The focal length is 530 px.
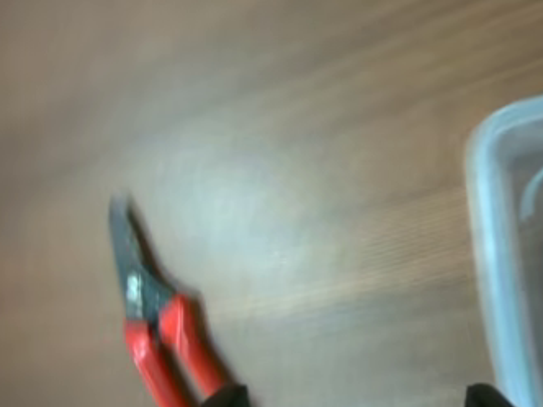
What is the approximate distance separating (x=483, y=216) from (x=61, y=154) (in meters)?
0.294

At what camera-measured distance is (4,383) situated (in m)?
0.427

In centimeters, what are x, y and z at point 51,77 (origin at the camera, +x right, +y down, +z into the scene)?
(-15.3, -8.9, 41.0)

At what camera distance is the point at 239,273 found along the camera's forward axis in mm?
349

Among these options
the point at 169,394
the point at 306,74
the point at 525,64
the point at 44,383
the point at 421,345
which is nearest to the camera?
the point at 525,64

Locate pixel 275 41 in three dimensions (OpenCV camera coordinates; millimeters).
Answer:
(4, -101, 341)

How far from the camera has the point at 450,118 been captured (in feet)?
0.970

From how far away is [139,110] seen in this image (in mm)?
380

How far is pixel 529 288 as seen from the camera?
276 millimetres

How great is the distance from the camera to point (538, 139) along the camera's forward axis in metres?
0.275

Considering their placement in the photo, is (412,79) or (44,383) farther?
(44,383)

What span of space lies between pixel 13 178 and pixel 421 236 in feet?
0.986

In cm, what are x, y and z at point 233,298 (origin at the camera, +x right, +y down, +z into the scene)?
(-2.3, 6.1, 35.1)

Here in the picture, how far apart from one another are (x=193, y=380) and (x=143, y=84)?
201 mm

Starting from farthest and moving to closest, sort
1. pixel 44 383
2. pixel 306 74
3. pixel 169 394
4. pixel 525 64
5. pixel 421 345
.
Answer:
pixel 44 383
pixel 169 394
pixel 306 74
pixel 421 345
pixel 525 64

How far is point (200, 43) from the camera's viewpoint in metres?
0.362

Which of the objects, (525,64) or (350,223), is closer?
(525,64)

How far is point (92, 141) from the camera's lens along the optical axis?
1.299 feet

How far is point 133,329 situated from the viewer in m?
0.363

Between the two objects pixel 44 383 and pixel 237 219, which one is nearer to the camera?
pixel 237 219

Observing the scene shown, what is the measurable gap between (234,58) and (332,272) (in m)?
0.150

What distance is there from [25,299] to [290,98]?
24.7 cm

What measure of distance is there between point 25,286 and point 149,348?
121 mm
